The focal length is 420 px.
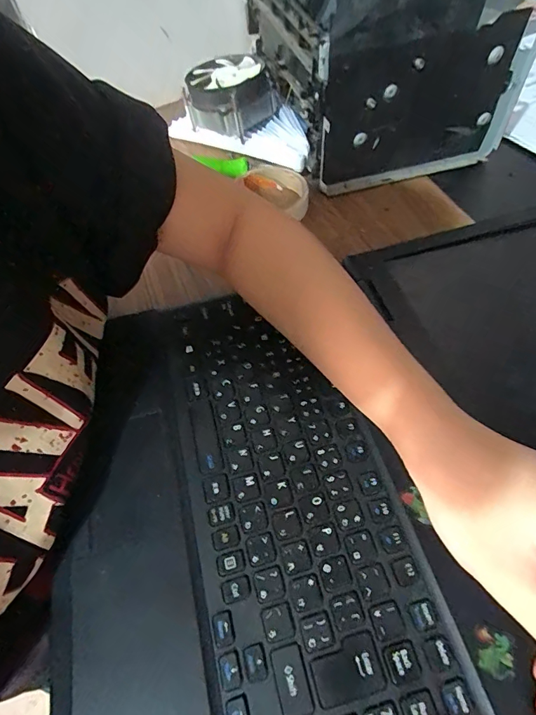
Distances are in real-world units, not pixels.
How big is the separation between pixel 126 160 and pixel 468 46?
33.9 cm

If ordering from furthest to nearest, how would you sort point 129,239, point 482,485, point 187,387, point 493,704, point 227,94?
point 227,94
point 187,387
point 129,239
point 493,704
point 482,485

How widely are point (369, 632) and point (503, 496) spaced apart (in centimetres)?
12.0

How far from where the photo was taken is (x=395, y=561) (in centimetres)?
24.3

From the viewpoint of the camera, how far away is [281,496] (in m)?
0.267

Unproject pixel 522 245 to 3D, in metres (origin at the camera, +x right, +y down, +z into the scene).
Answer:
(0.225, -0.099, 0.370)

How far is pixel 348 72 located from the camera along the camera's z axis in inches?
14.74

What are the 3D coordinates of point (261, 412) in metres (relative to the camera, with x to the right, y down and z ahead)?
(-0.005, 0.039, 0.301)

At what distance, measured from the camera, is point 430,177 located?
1.569 ft

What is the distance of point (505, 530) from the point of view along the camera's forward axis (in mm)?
157

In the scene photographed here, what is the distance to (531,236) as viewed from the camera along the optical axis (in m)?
0.374

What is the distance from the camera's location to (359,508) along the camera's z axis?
26.1 centimetres

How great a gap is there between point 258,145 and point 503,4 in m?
0.263

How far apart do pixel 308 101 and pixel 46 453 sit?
0.406 metres

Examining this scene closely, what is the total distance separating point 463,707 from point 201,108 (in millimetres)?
575

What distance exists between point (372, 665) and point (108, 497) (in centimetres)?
18.1

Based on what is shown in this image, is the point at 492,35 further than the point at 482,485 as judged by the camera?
Yes

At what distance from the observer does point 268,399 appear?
307 mm

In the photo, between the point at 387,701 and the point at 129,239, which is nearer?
the point at 387,701

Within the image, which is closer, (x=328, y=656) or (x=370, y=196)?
(x=328, y=656)

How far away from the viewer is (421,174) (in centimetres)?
48.2

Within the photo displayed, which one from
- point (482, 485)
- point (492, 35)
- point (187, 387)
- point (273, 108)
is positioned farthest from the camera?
point (273, 108)

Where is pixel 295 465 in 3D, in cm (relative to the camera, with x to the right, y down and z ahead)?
(1.8, 7.2, 27.8)
